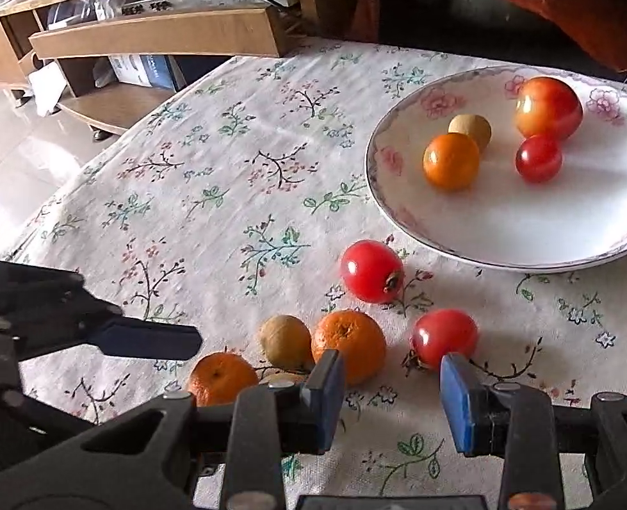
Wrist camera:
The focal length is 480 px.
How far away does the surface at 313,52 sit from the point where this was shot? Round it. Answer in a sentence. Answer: The surface at 313,52 lies at roughly 44 cm from the camera.
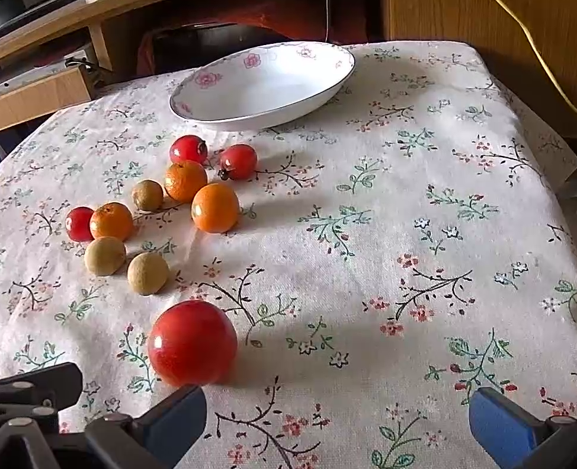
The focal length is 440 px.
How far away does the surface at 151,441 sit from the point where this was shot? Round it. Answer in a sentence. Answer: The surface at 151,441 lies at roughly 9 cm from the camera.
